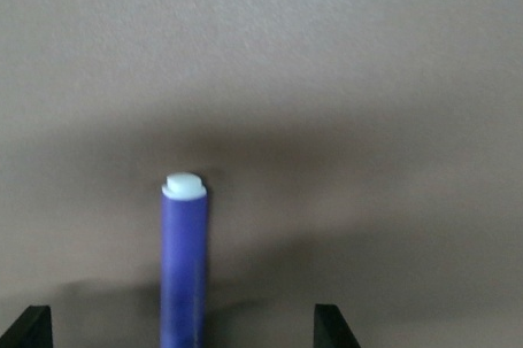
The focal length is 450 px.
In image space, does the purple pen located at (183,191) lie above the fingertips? yes
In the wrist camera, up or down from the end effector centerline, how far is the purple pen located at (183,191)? 4.9 centimetres up
